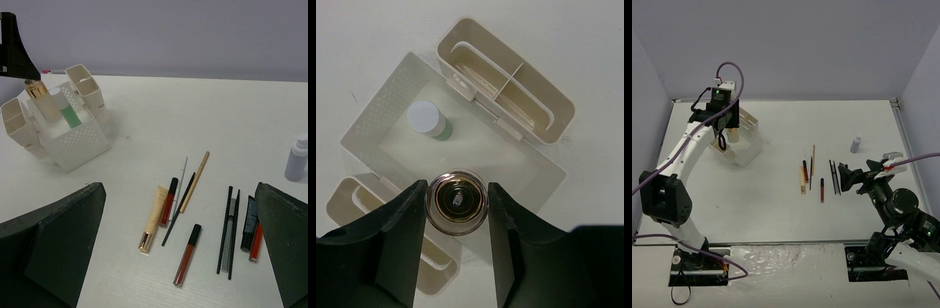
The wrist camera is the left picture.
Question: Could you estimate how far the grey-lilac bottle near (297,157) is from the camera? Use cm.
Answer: ~42.8cm

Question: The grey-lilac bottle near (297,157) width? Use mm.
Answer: ~32mm

